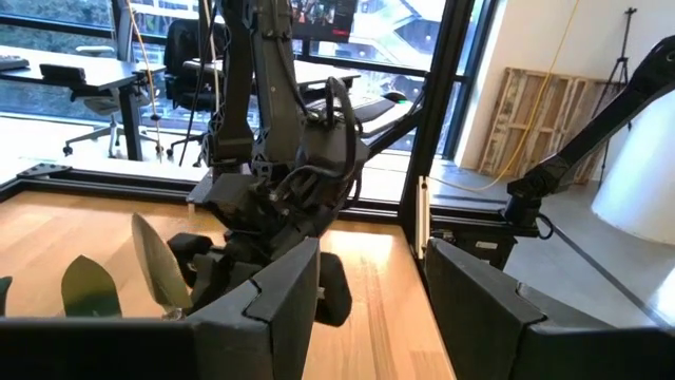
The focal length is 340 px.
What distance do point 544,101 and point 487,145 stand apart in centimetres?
66.7

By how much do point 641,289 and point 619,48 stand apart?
2348 millimetres

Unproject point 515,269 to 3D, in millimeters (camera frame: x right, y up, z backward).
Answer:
(1127, -491, -2194)

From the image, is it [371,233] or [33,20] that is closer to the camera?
[371,233]

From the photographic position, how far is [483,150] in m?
3.568

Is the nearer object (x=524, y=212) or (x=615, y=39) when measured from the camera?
(x=524, y=212)

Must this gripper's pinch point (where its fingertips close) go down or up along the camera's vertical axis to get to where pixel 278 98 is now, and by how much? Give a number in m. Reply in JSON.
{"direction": "up", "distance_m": 0.125}

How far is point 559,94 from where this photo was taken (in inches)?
131.59

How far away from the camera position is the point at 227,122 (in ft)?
1.856

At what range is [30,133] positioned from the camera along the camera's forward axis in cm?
291.4

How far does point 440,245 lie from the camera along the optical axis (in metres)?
0.097

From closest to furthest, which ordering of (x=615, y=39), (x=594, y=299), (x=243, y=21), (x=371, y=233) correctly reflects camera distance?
(x=243, y=21) → (x=371, y=233) → (x=594, y=299) → (x=615, y=39)

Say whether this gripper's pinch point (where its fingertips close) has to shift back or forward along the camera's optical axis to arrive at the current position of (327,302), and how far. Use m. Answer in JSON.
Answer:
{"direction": "forward", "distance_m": 0.154}

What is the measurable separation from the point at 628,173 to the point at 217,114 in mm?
3434

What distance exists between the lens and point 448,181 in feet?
10.816

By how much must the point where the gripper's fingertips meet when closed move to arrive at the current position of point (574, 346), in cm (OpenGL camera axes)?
(2.2, -0.2, 6.3)

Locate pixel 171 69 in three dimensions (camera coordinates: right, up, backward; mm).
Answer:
(-1359, 998, -2720)

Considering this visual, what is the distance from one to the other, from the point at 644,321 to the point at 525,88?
224.5 cm

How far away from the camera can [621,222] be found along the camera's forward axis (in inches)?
113.01

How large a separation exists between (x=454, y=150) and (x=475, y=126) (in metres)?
0.374

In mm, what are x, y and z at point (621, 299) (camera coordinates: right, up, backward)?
(1702, -639, -2046)

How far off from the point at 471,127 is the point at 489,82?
1.467 ft

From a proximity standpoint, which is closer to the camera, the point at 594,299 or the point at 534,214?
the point at 534,214

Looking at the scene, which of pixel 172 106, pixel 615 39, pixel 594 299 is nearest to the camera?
pixel 594 299

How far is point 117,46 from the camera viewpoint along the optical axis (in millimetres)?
2917

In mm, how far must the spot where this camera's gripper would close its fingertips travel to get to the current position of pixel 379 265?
479

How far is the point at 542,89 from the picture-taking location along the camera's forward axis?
129.43 inches
